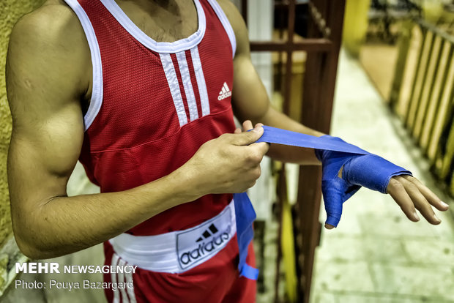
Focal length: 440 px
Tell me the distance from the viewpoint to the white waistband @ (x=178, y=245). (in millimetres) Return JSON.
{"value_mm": 862}

